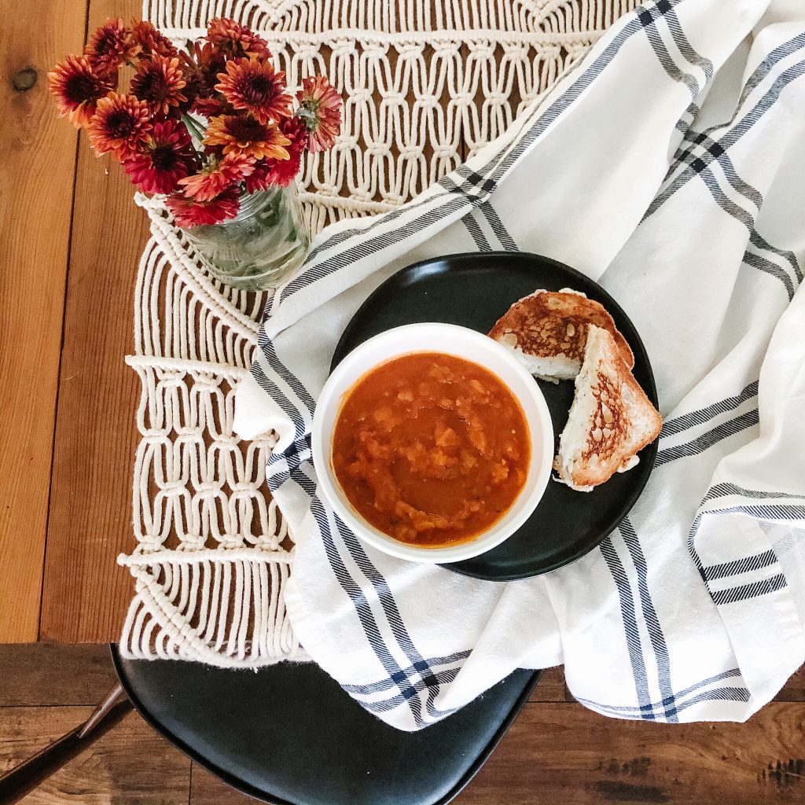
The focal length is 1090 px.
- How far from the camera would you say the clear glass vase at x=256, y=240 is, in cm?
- Approx. 70.2cm.
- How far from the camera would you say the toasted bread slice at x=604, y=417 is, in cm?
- Approx. 70.7cm.
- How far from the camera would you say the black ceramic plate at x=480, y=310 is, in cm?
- Approx. 75.6cm.
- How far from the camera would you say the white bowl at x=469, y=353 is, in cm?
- Approx. 70.3cm.
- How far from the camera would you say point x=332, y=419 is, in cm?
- Approx. 69.6cm.
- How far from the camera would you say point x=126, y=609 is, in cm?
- Approx. 75.8cm.
